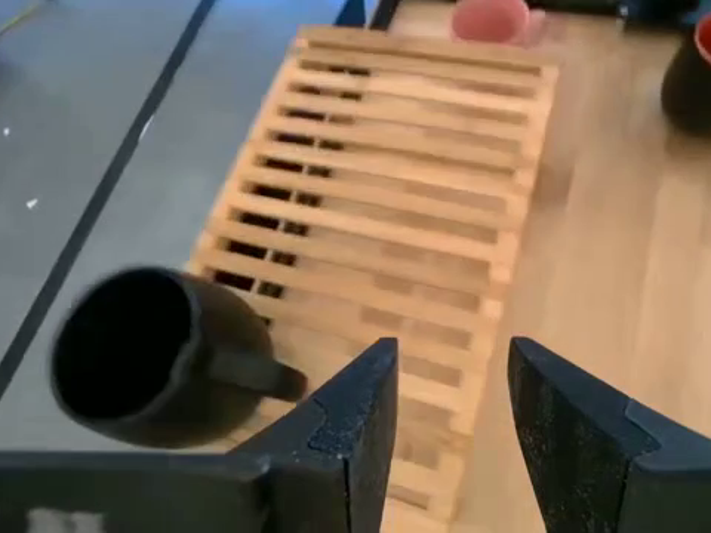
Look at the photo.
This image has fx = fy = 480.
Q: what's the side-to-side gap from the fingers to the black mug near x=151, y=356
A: 0.174 meters left
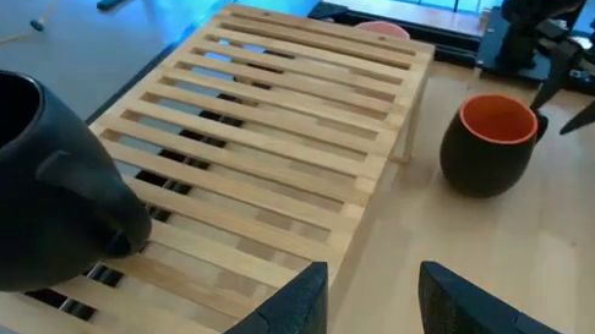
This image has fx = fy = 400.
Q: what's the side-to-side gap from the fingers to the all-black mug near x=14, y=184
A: 0.157 meters left
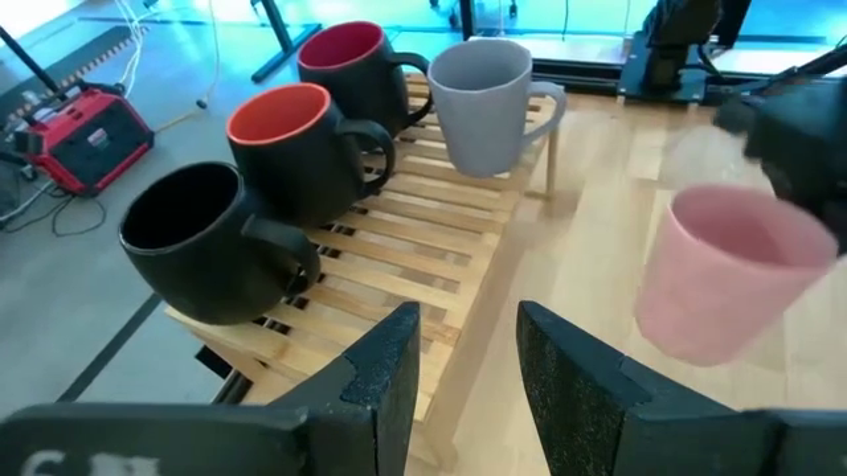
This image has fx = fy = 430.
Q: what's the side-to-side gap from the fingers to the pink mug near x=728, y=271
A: 0.152 meters right
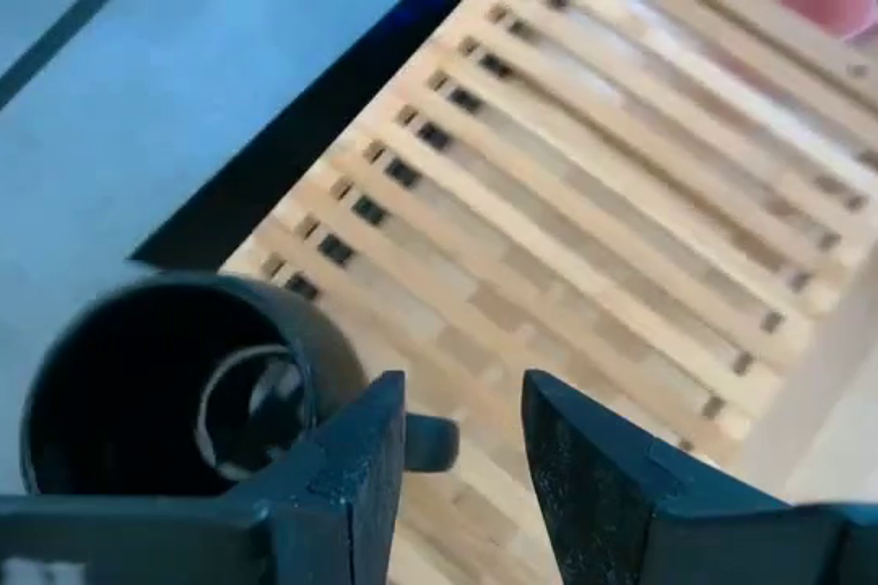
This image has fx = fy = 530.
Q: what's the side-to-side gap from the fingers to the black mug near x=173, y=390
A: 0.100 meters left
